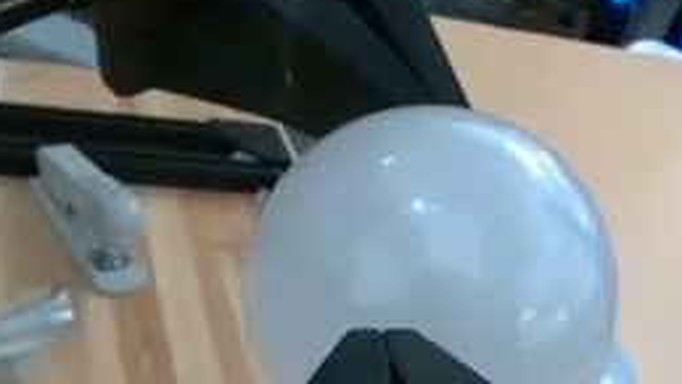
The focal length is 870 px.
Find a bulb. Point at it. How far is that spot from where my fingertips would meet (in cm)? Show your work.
Where the fingertips would meet: at (403, 365), depth ≈ 10.9 cm
Bulb: at (426, 229), depth ≈ 12.5 cm
Forward = object depth − fingertip depth = 12.5 − 10.9 = 1.6 cm
Right of the fingertips ≈ 0.5 cm
Down from the fingertips ≈ -1.7 cm
Distance = √(forward² + right² + down²) = √(1.6² + 0.5² + (-1.7)²) = 2.4 cm
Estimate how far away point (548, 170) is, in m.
0.134
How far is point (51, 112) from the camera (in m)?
0.649
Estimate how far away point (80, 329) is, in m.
0.494
